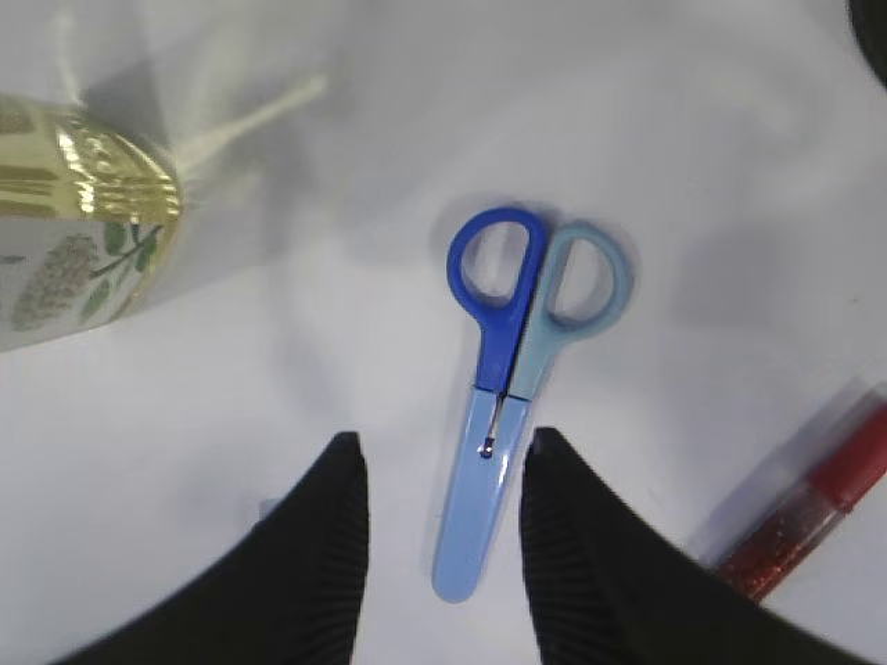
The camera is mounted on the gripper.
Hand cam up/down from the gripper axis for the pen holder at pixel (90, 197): up
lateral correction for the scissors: right: 26 mm
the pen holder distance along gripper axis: 71 mm
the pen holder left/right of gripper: left
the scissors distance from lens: 207 mm
